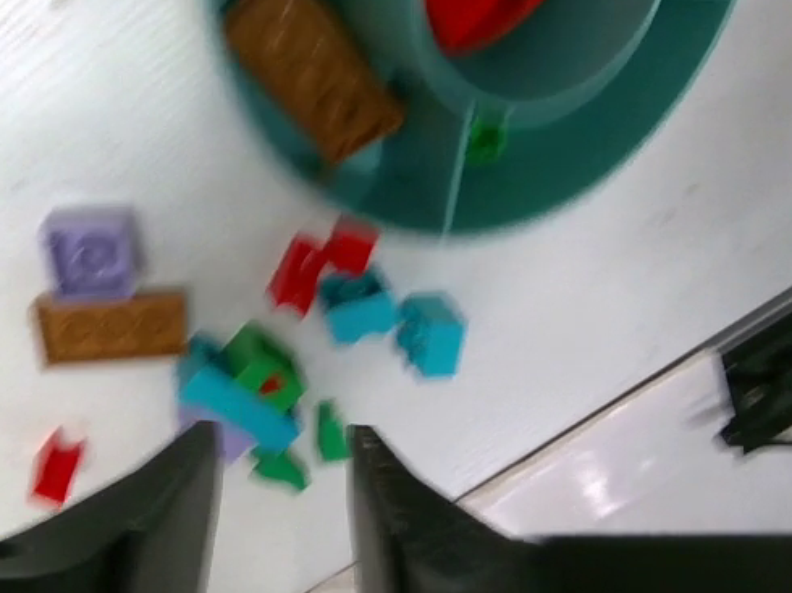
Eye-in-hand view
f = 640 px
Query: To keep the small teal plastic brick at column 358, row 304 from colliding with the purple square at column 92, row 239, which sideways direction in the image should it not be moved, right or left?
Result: left
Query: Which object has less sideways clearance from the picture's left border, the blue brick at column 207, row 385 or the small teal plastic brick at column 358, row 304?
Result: the blue brick
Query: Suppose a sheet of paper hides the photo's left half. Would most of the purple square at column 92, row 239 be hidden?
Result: yes
